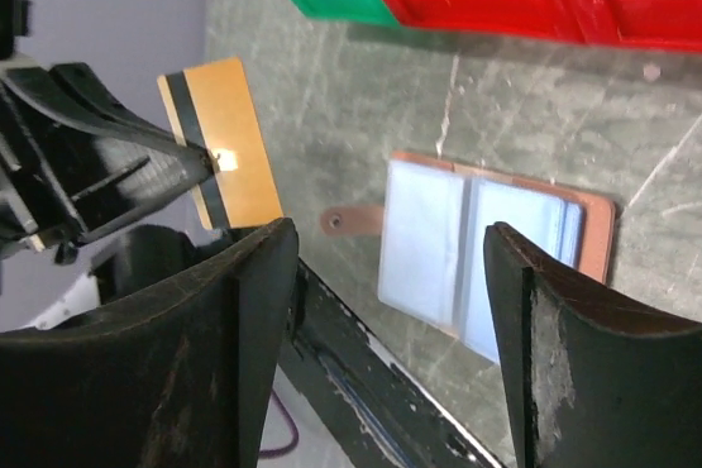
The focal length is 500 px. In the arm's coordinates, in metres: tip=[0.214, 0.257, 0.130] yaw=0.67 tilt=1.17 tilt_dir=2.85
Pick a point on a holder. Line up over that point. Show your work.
Holder: at (524, 213)
Spot straight below the gripper: (614, 204)
Gap right in the image: about -0.043 m
Gap up in the image: about -0.008 m
Image right, in the arm's axes = (cos(yaw), sin(yaw)) = (cos(0.67), sin(0.67)) = (0.784, 0.621)
Image up, in the arm's axes = (-sin(yaw), cos(yaw)) = (-0.621, 0.784)
Move = gap right * image right + gap up * image up = -0.043 * (0.784, 0.621) + (-0.008) * (-0.621, 0.784) = (-0.029, -0.033) m
Target = tip + move = (0.214, 0.257) + (-0.029, -0.033) = (0.185, 0.224) m
Length of the move = sqrt((-0.029)^2 + (-0.033)^2) = 0.044 m
Already lined up (within 0.02 m)? 0.044 >= 0.02, so no
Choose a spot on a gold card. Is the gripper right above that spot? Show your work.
Gold card: at (223, 142)
Spot straight below the gripper: (614, 204)
Gap right in the image: about -0.136 m
Gap up in the image: about 0.027 m
Image right, in the arm's axes = (cos(yaw), sin(yaw)) = (cos(0.67), sin(0.67)) = (0.784, 0.621)
Image up, in the arm's axes = (-sin(yaw), cos(yaw)) = (-0.621, 0.784)
Move = gap right * image right + gap up * image up = -0.136 * (0.784, 0.621) + 0.027 * (-0.621, 0.784) = (-0.123, -0.063) m
Target = tip + move = (0.214, 0.257) + (-0.123, -0.063) = (0.091, 0.194) m
Length of the move = sqrt((-0.123)^2 + (-0.063)^2) = 0.138 m
Lined up (within 0.02 m)? 0.138 >= 0.02, so no
